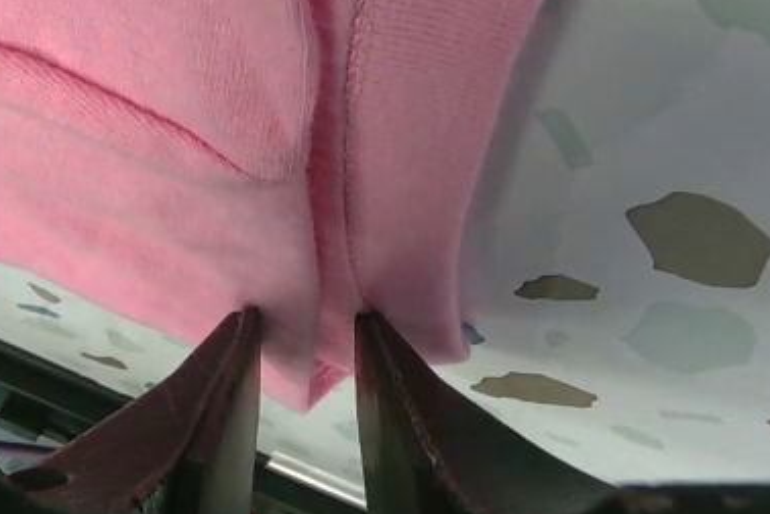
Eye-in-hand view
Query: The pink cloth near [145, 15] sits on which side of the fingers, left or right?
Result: left
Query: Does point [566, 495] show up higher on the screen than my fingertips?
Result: no
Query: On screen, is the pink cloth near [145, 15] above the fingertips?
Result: yes
